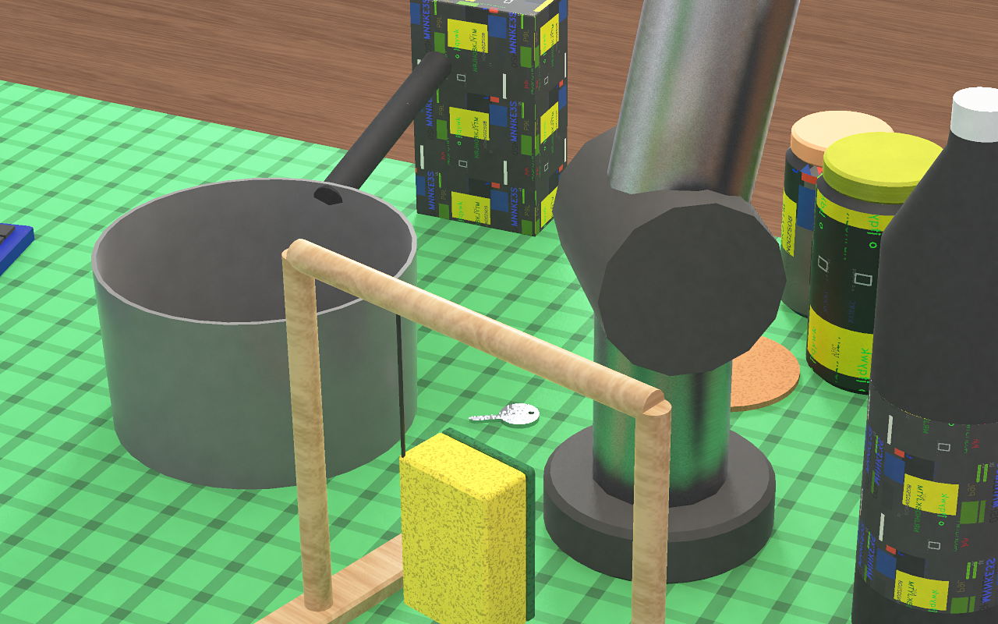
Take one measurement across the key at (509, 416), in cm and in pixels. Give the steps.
True size ≈ 4.2 cm
Opposite edges: (472, 416), (539, 416)
Apparent size = 539 - 472 = 67 px
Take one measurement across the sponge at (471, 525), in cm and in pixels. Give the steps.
True size ≈ 6.9 cm
Opposite edges: (401, 525), (534, 525)
Apparent size = 534 - 401 = 133 px
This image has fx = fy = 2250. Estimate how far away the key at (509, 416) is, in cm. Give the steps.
Distance = focal length × true size / apparent size = 2250 × 4.2 / 67 = 141.0 cm
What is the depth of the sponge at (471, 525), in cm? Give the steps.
Distance = focal length × true size / apparent size = 2250 × 6.9 / 133 = 116.7 cm
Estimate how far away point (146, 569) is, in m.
1.283
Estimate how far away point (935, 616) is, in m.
1.173
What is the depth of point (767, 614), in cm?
123.9
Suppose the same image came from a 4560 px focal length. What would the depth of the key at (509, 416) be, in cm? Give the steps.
Distance = focal length × true size / apparent size = 4560 × 4.2 / 67 = 285.9 cm
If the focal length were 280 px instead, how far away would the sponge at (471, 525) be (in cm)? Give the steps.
Distance = focal length × true size / apparent size = 280 × 6.9 / 133 = 14.5 cm
